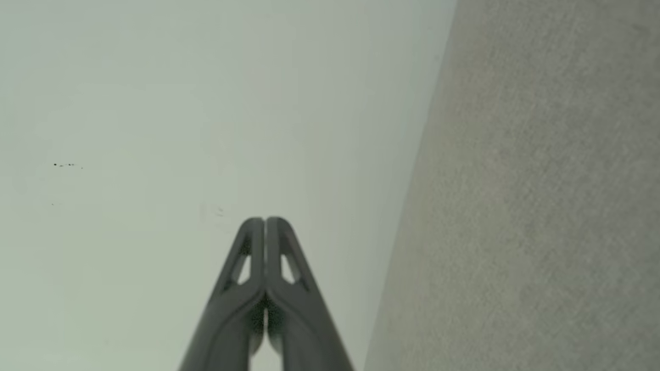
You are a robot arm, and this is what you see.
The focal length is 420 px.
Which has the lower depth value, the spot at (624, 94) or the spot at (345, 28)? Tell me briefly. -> the spot at (624, 94)
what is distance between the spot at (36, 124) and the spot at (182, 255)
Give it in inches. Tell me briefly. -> 12.8 in
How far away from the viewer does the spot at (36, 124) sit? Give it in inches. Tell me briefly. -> About 22.3 in from the camera.
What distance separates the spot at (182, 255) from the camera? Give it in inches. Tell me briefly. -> The depth is 28.7 in.
